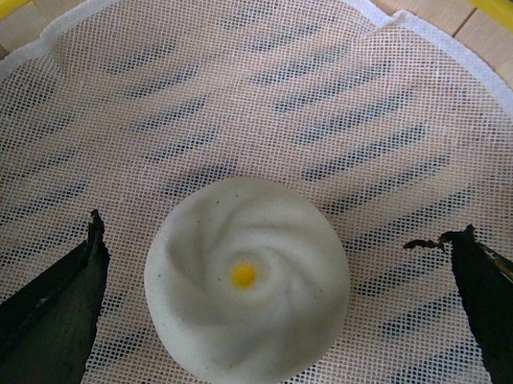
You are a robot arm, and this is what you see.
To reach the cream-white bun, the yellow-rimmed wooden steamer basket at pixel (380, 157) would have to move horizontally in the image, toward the left.
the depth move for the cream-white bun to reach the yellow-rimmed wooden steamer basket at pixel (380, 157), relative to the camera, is farther
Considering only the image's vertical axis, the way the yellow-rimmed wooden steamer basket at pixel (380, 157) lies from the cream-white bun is up.
